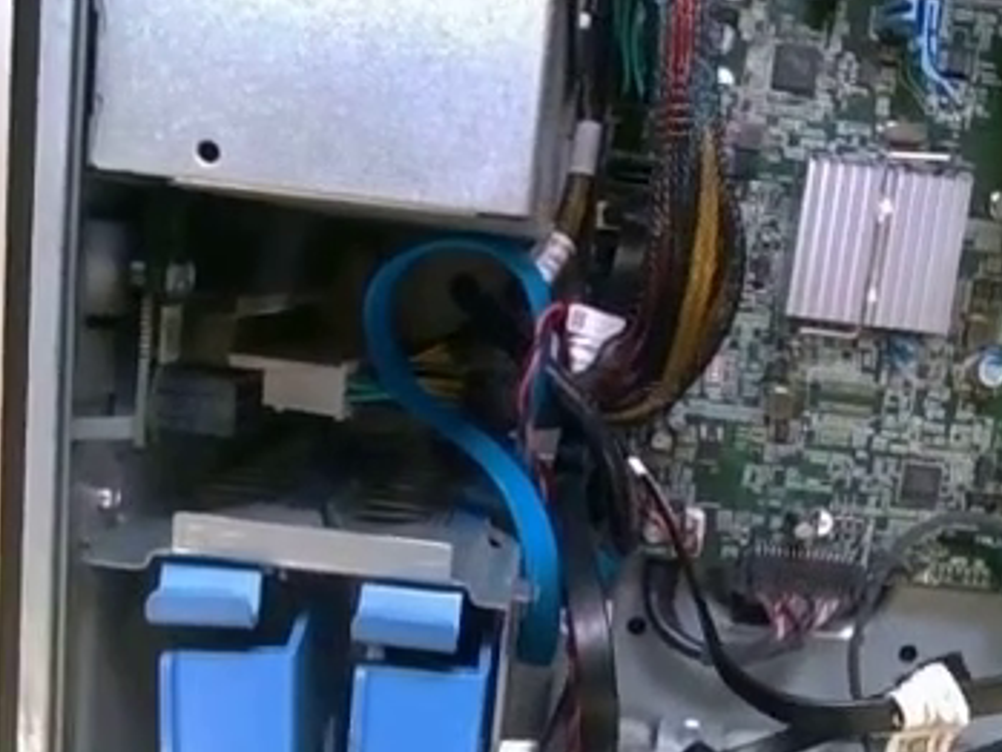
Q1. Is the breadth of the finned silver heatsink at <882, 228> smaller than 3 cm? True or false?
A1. False

